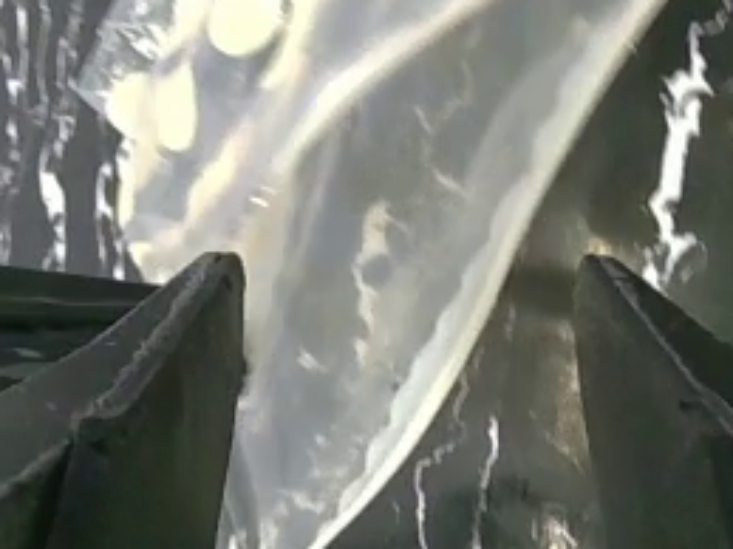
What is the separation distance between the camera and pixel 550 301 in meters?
0.29

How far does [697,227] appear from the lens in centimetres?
25.4

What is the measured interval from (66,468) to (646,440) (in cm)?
5.4

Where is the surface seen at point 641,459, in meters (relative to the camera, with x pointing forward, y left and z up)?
(0.109, -0.027, -0.018)

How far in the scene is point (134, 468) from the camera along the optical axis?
96 millimetres

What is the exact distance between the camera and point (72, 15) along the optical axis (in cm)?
48.7

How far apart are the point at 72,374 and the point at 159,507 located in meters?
0.01

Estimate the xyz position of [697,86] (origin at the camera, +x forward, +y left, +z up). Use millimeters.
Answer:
(253, -78, 44)

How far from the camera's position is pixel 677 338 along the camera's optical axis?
0.11m

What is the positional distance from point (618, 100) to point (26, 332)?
163 mm

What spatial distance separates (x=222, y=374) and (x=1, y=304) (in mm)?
43

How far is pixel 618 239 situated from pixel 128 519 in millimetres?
195

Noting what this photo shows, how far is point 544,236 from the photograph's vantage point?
0.29 metres

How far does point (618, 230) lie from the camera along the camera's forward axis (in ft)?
0.89

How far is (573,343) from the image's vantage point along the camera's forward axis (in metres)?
0.28

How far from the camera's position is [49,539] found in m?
0.08

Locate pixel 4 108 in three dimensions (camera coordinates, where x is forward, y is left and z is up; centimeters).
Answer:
(53.6, 17.4, 8.0)

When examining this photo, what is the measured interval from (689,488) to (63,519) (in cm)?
4.8
